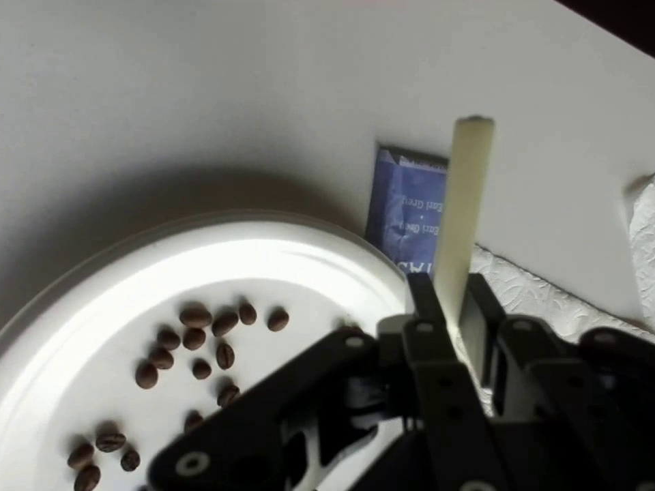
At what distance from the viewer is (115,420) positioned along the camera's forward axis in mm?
207

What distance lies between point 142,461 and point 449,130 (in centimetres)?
22.1

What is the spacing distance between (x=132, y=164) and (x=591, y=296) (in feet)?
1.06

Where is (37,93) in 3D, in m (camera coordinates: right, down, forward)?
(-0.102, -0.054, 0.184)

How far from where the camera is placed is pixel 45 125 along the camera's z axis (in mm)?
186

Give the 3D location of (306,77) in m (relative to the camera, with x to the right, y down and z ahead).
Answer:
(-0.010, -0.077, 0.232)

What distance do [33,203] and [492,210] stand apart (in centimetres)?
23.6

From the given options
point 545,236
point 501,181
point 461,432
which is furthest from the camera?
point 545,236

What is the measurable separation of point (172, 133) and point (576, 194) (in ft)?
0.89

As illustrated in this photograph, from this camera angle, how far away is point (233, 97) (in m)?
0.22

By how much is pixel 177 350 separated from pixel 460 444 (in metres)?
0.16

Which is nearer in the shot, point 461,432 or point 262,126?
point 461,432

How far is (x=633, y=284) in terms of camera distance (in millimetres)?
387

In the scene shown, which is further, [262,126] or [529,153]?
[529,153]

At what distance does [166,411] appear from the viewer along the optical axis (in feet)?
0.71

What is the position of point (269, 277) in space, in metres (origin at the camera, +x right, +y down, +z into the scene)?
(-0.027, 0.015, 0.233)

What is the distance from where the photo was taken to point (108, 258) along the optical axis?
0.622ft

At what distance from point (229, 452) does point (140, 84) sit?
0.16 metres

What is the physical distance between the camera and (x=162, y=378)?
215 mm

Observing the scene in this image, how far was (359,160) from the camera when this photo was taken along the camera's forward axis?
0.824 feet

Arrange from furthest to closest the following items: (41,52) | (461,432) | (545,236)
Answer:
(545,236) → (41,52) → (461,432)

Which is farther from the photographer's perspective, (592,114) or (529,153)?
(592,114)

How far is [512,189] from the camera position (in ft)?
1.01
